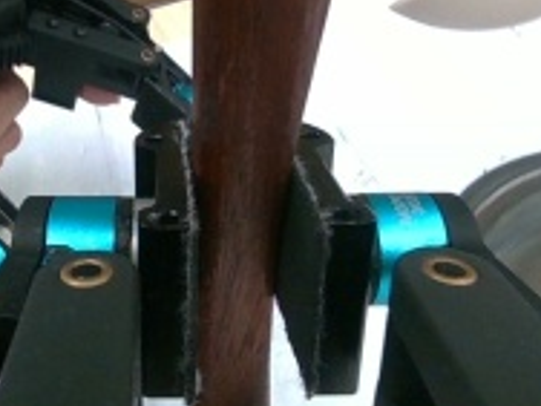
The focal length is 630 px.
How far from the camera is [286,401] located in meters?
0.238

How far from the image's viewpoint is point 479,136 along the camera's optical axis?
0.327m

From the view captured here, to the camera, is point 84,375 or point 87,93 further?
point 87,93

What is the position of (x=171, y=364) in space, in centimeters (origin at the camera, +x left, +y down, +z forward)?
(1.3, 2.1, 8.1)

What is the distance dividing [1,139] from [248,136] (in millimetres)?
189

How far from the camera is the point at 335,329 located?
0.272ft

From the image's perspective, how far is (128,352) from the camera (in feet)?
0.183

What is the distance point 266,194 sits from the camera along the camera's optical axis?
8.6cm

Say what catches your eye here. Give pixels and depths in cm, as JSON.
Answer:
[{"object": "spoon handle", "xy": [260, 93], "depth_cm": 7.9}]

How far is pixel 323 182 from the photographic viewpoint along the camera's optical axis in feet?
0.279

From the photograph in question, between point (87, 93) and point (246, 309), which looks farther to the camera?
point (87, 93)

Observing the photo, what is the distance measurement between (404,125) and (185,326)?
27.8 centimetres

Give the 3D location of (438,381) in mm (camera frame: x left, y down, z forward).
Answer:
(-15, 16, 63)

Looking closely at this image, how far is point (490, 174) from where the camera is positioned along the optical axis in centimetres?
30.5

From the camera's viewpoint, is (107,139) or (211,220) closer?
(211,220)

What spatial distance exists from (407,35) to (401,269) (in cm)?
35.3

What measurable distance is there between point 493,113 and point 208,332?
281 mm

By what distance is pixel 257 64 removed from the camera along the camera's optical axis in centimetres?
7.6
